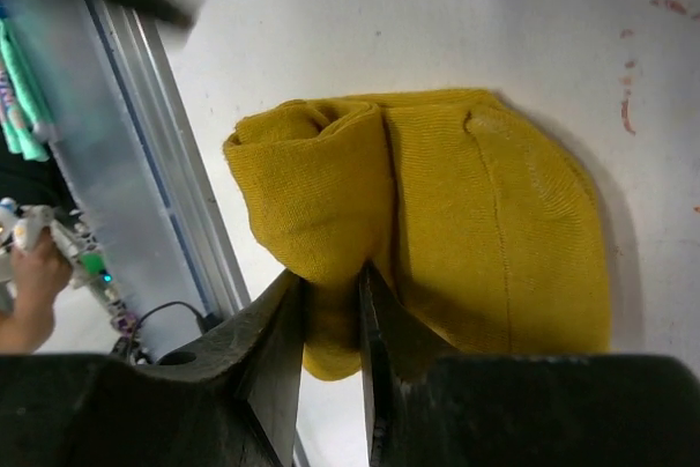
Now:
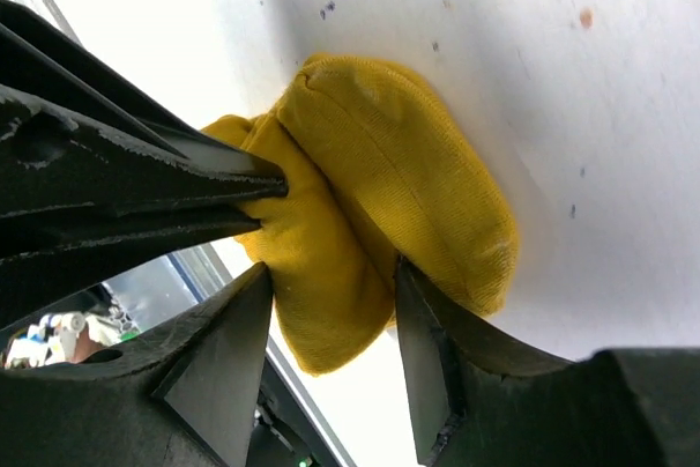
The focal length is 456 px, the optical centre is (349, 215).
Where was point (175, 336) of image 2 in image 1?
on the gripper
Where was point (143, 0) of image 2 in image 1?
[254, 30]
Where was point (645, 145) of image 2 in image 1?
out of view
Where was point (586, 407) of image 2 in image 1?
on the gripper
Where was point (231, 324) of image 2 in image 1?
on the gripper
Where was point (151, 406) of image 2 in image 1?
on the gripper
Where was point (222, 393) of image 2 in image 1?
on the gripper
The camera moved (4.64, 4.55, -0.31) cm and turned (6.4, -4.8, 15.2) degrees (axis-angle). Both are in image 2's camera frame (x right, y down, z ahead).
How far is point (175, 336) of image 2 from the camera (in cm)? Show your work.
Same point in image 1: it moves with the camera, so can't triangulate
Depth by eye ≈ 8.7 cm
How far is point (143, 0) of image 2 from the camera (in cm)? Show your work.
Same point in image 1: (254, 30)
Lens distortion: small
Corrected for the turn = (254, 30) rotated by (-6.4, 4.8, -15.2) degrees = (259, 113)
Disparity in x = 259 − 143 = 116 px
Pixels from centre = 259 − 349 = -90 px
Depth = (focal length × move right − pixels from centre × move ahead) / disparity = (456 × 4.64 − (-90) × (-0.31)) / 116 = (2115.84 − 27.9) / 116 = 2087.94 / 116 = 18.0 cm
